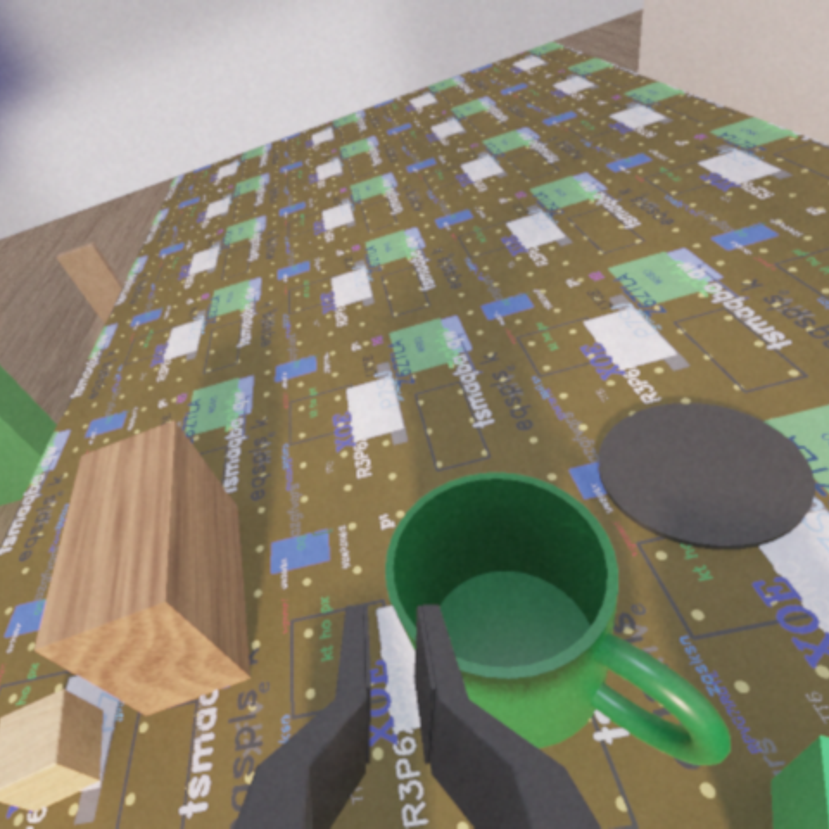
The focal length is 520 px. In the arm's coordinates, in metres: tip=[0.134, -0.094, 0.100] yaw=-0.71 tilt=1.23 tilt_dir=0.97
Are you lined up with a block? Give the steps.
Block: at (149, 575)
Going straight down, the gripper lands at: (457, 761)
Error right in the image ≈ -0.105 m
Error up in the image ≈ 0.053 m
Image right, in the arm's axes = (cos(yaw), sin(yaw)) = (cos(-0.71), sin(-0.71)) = (0.758, -0.652)
Image up, in the arm's axes = (-sin(yaw), cos(yaw)) = (0.652, 0.758)
Move = error right × image right + error up × image up = -0.105 × (0.758, -0.652) + 0.053 × (0.652, 0.758) = (-0.045, 0.109) m
Goal = tip + move = (0.134, -0.094) + (-0.045, 0.109) = (0.089, 0.015) m
Distance to move = √((-0.045)² + 0.109²) = 0.118 m
Lined up (within 0.02 m)? 0.118 ≥ 0.02, so no
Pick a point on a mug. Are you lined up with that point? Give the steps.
Mug: at (534, 605)
Going straight down, the gripper lands at: (457, 761)
Error right in the image ≈ 0.043 m
Error up in the image ≈ 0.057 m
Image right, in the arm's axes = (cos(yaw), sin(yaw)) = (cos(-0.71), sin(-0.71)) = (0.758, -0.652)
Image up, in the arm's axes = (-sin(yaw), cos(yaw)) = (0.652, 0.758)
Move = error right × image right + error up × image up = 0.043 × (0.758, -0.652) + 0.057 × (0.652, 0.758) = (0.070, 0.015) m
Goal = tip + move = (0.134, -0.094) + (0.070, 0.015) = (0.204, -0.079) m
Distance to move = √(0.070² + 0.015²) = 0.072 m
Lined up (within 0.02 m)? 0.072 ≥ 0.02, so no
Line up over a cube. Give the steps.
Cube: at (47, 752)
Going straight down, the gripper lands at: (457, 761)
Error right in the image ≈ -0.168 m
Error up in the image ≈ 0.006 m
Image right, in the arm's axes = (cos(yaw), sin(yaw)) = (cos(-0.71), sin(-0.71)) = (0.758, -0.652)
Image up, in the arm's axes = (-sin(yaw), cos(yaw)) = (0.652, 0.758)
Move = error right × image right + error up × image up = -0.168 × (0.758, -0.652) + 0.006 × (0.652, 0.758) = (-0.123, 0.114) m
Goal = tip + move = (0.134, -0.094) + (-0.123, 0.114) = (0.011, 0.020) m
Distance to move = √((-0.123)² + 0.114²) = 0.168 m
Lined up before the move (within 0.02 m)? 0.168 ≥ 0.02, so no
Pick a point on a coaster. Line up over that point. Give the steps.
Coaster: at (705, 475)
Going straight down, the gripper lands at: (457, 761)
Error right in the image ≈ 0.136 m
Error up in the image ≈ 0.110 m
Image right, in the arm's axes = (cos(yaw), sin(yaw)) = (cos(-0.71), sin(-0.71)) = (0.758, -0.652)
Image up, in the arm's axes = (-sin(yaw), cos(yaw)) = (0.652, 0.758)
Move = error right × image right + error up × image up = 0.136 × (0.758, -0.652) + 0.110 × (0.652, 0.758) = (0.175, -0.005) m
Goal = tip + move = (0.134, -0.094) + (0.175, -0.005) = (0.309, -0.099) m
Distance to move = √(0.175² + (-0.005)²) = 0.175 m
Lined up before the move (within 0.02 m)? 0.175 ≥ 0.02, so no
